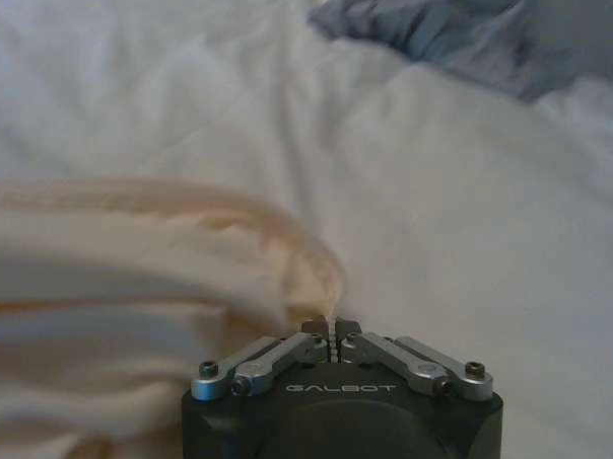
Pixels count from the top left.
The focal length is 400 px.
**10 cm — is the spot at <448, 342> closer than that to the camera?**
No

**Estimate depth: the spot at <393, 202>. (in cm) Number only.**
31.2

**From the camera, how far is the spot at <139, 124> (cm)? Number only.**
30.3

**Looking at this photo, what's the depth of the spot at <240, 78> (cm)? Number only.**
39.0

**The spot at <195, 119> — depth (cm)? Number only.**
32.3

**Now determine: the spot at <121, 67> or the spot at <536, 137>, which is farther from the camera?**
spot at <536, 137>

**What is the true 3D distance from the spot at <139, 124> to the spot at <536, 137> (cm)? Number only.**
46.7

